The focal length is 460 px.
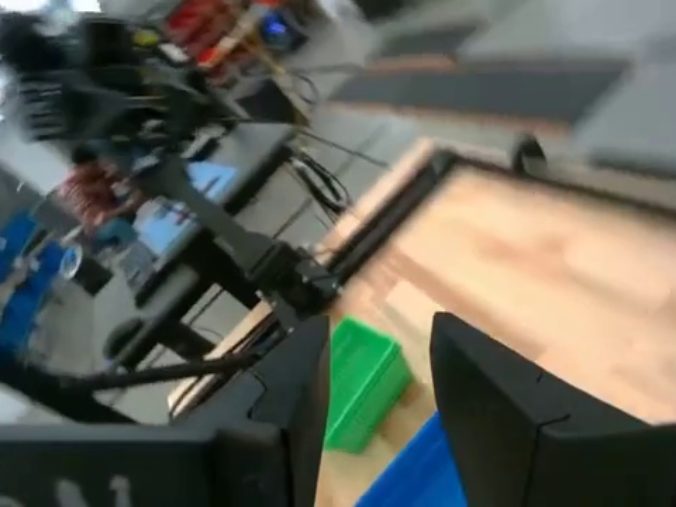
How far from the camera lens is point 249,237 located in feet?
2.522

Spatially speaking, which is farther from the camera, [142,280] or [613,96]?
[613,96]

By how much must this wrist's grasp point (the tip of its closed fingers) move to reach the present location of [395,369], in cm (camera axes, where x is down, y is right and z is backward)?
(12.3, 6.0, -44.5)

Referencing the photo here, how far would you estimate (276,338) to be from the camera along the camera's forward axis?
0.862m

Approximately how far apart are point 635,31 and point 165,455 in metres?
2.830

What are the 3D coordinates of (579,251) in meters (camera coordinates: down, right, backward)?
(-0.003, 0.299, -0.562)

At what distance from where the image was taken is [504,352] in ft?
0.267

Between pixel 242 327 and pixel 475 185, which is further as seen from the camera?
pixel 242 327

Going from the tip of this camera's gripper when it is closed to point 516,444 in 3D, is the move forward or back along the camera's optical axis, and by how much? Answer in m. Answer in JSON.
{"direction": "back", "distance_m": 0.043}

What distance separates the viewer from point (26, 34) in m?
0.445

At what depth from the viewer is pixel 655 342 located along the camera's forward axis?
1.432 feet

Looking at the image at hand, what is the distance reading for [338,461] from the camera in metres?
0.585

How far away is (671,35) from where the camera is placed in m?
2.016

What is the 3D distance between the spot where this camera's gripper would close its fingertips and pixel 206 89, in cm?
46.5

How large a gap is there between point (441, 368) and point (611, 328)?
464mm

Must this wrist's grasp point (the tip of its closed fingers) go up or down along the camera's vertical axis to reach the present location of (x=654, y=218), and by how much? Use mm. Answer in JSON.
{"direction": "up", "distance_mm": 59}

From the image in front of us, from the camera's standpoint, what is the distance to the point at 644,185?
0.545m

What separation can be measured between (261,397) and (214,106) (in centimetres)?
48.8

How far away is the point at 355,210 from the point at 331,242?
0.305ft

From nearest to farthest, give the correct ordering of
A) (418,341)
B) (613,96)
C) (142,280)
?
(418,341)
(142,280)
(613,96)

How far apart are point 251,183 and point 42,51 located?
75.7 cm

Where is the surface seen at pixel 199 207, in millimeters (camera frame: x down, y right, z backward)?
(-77, -234, -763)

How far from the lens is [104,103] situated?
433 mm

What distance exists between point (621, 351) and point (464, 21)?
3.677 m

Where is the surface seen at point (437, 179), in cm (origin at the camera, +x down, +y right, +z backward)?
(-14.3, 19.2, -88.1)

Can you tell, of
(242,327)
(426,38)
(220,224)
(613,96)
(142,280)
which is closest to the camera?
(220,224)

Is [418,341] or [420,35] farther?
[420,35]
